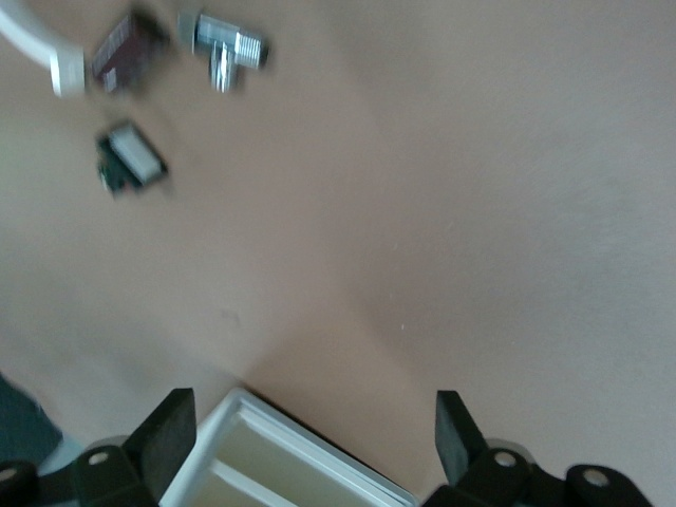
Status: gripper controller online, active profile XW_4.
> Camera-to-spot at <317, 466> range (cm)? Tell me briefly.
Approximately 49.3 cm.
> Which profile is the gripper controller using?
The gripper controller is using profile XW_4.
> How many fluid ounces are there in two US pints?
32 US fluid ounces.
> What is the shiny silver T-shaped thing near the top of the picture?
It looks like a metal T-shaped pipe fitting or connector.
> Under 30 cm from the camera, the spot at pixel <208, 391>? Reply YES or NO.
NO
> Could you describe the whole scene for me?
A black gripper's two fingers reach in from the bottom of the view over a plain beige surface. A few small items sit in the upper left, including a shiny metal fitting, a dark reddish block, a small dark green and black piece with a pale face, and part of a curved white object. A white-framed tray or box is partly visible at the bottom, with something dark blue-green at the lower left.
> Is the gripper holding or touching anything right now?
No, there is nothing between the gripper's fingers.
